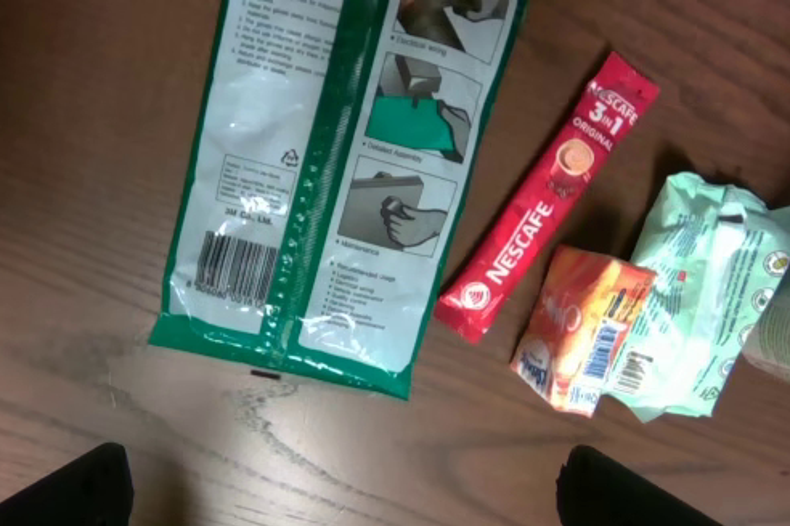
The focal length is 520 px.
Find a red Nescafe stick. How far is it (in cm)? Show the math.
Location: (620, 93)
Endpoints: (451, 326), (635, 73)
Size in pixels = √((635 − 451)² + (326 − 73)²) = 313 px
Actual size ≈ 15.3 cm
Distance = focal length × actual size / size in pixels = 520 × 15.3 / 313 = 25.4 cm
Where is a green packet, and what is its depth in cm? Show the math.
Location: (354, 82)
Endpoints: (195, 141), (463, 199)
Size in pixels = √((463 − 195)² + (199 − 141)²) = 274 px
Actual size ≈ 13.1 cm
Distance = focal length × actual size / size in pixels = 520 × 13.1 / 274 = 24.9 cm
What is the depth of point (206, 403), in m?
0.287
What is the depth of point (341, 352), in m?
0.268
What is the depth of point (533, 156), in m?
0.265
